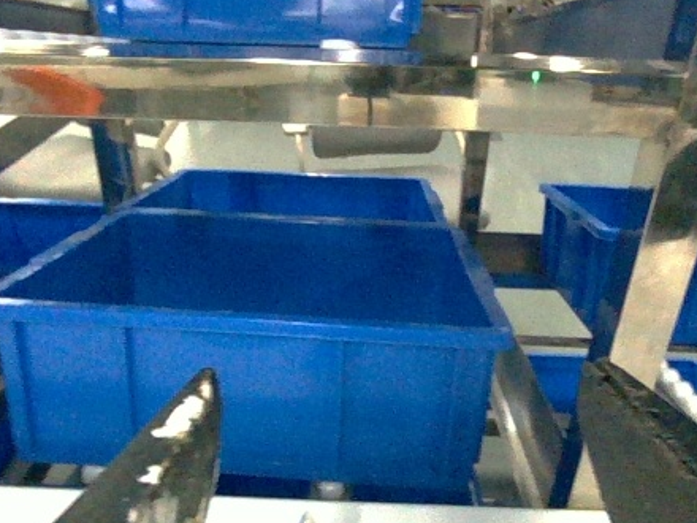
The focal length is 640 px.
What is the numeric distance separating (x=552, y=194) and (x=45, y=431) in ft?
2.670

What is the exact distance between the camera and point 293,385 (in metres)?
0.547

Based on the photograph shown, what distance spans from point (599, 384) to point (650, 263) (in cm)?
33.4

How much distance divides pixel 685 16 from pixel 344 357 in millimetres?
345

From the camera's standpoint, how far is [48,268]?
645 mm

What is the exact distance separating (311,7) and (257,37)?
0.060m

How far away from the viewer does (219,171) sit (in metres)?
1.143

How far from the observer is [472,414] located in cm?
55.7

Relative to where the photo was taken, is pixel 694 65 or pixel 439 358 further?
pixel 439 358

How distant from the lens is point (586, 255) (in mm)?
935

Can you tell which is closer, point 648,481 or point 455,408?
point 648,481

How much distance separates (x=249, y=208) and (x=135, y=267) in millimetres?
333

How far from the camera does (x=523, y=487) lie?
67.7 centimetres

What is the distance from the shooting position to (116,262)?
2.664 ft

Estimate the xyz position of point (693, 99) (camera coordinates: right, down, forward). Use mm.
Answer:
(188, -89, 342)

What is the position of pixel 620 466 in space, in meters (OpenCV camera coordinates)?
(0.038, 0.029, 0.088)

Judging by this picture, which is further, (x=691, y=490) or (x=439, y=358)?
(x=439, y=358)

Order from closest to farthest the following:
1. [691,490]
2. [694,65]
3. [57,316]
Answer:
[691,490]
[694,65]
[57,316]

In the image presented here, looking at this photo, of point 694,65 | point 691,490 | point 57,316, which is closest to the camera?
point 691,490

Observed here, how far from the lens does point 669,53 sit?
36.2cm

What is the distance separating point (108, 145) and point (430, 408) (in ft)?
2.756

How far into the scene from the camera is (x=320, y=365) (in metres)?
0.539

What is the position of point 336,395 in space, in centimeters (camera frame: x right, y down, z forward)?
(-1.0, 11.5, 54.9)
